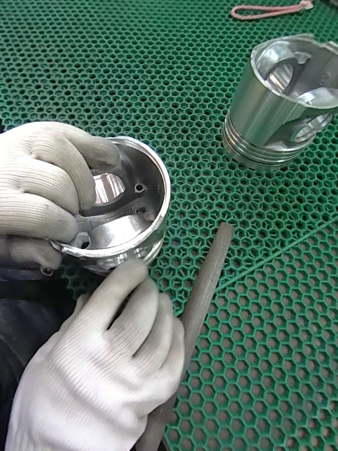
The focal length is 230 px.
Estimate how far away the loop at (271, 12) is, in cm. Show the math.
Endpoints: (229, 14), (312, 7)
Physical size ≈ 13.4 cm
Apparent size = √((312 − 229)² + (14 − 7)²) = 83 px
Distance from the camera = focal length × physical size / apparent size = 230 × 13.4 / 83 = 37.1 cm
